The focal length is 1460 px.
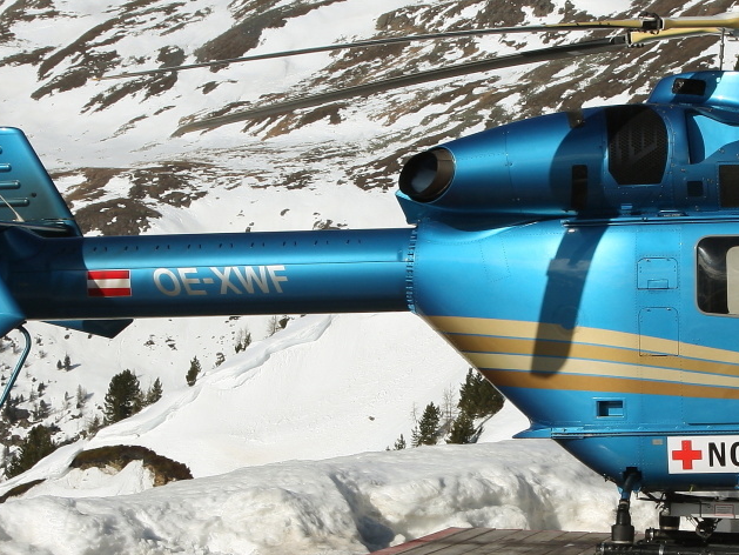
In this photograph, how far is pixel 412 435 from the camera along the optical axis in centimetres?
5152

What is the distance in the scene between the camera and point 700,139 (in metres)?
11.9

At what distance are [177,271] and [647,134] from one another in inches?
179

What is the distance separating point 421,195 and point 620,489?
9.87 feet

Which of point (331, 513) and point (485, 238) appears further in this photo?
point (331, 513)

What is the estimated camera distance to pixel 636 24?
11.5 m

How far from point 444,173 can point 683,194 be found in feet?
6.61

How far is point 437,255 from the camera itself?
41.5 ft

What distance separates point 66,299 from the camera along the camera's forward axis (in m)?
14.0

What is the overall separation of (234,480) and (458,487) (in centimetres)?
262

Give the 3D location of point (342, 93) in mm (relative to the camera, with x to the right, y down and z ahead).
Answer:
(-199, -1386, 11144)

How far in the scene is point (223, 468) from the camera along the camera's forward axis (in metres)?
51.7

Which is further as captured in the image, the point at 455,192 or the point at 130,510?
the point at 130,510

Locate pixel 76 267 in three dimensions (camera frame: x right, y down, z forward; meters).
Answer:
(-2.75, -0.09, 13.96)

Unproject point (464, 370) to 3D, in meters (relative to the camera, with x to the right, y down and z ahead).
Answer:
(3.47, 3.40, 53.01)

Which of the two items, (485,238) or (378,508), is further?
(378,508)

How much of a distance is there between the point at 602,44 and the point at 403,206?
8.02 ft

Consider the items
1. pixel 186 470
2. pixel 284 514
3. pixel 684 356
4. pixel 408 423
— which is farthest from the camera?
pixel 408 423

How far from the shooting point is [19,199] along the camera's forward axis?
14346mm

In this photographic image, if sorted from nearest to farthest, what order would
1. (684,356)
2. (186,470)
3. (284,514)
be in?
(684,356), (284,514), (186,470)

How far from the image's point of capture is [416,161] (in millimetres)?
12699

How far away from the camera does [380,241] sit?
1305cm

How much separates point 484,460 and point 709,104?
20.3ft
